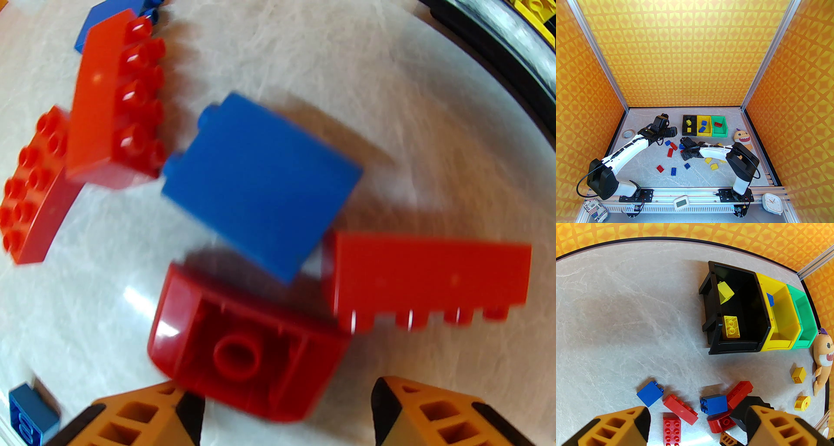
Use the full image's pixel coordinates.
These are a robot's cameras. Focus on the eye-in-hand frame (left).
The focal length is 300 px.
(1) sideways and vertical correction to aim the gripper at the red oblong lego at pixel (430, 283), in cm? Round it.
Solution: right 3, up 5
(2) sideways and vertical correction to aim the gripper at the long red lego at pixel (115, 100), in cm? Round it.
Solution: left 5, up 9
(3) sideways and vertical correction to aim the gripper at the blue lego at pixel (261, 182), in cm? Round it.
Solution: left 1, up 7
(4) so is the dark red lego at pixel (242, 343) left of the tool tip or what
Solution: yes
